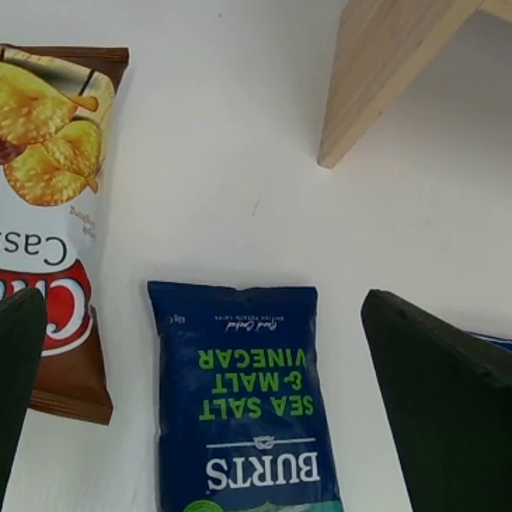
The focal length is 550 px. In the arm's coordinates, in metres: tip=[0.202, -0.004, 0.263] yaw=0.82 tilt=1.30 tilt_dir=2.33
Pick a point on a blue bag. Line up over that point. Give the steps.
Blue bag: pixel (248, 484)
Where the gripper would land: (122, 409)
Gap right in the image ≈ 0.082 m
Gap up in the image ≈ -0.047 m
Image right, in the arm's axes = (cos(yaw), sin(yaw)) = (cos(0.82), sin(0.82)) = (0.682, 0.731)
Image up, in the arm's axes = (-sin(yaw), cos(yaw)) = (-0.731, 0.682)
Move = gap right * image right + gap up * image up = 0.082 * (0.682, 0.731) + (-0.047) * (-0.731, 0.682) = (0.090, 0.028) m
Goal = tip + move = (0.202, -0.004) + (0.090, 0.028) = (0.292, 0.024) m
Length of the move = sqrt(0.090^2 + 0.028^2) = 0.094 m
Lined up before moving (within 0.02 m)? 0.094 >= 0.02, so no
